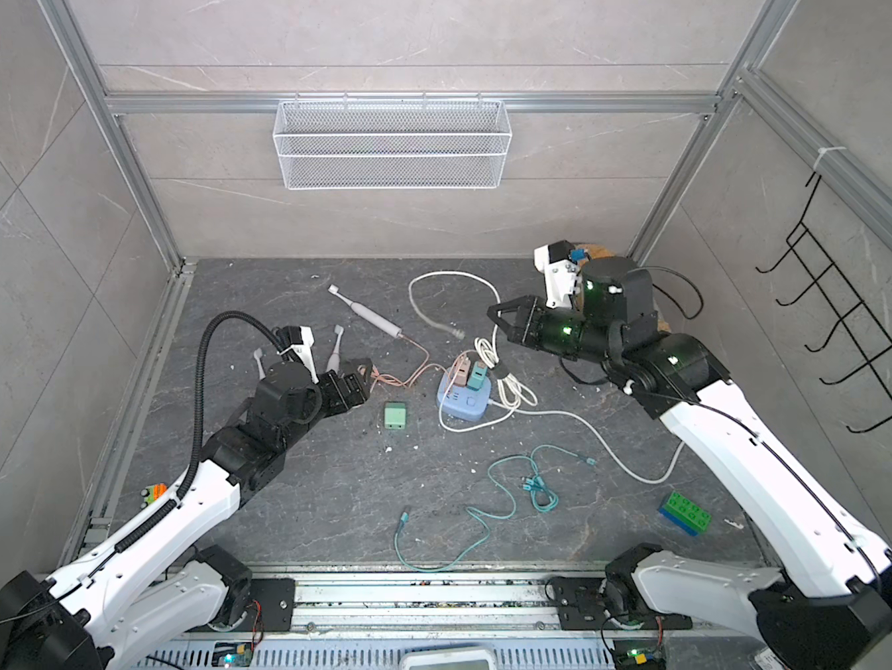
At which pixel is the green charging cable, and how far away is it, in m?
(570, 451), 0.913 m
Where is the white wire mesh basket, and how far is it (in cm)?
(423, 151), 90.0 cm
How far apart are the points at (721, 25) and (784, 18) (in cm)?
9.0
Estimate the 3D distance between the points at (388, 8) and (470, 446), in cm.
79.5
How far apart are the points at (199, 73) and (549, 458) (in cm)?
97.5
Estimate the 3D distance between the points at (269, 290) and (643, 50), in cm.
91.1
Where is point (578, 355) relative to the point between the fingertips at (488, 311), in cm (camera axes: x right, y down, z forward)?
8.2, 5.1, -12.5
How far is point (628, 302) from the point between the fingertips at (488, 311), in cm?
23.0
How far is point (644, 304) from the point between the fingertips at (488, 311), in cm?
23.1
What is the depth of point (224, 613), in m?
0.652
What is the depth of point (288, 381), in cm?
59.0
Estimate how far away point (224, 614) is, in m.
0.654
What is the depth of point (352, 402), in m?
0.710
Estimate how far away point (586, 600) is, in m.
0.750
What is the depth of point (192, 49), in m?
0.873
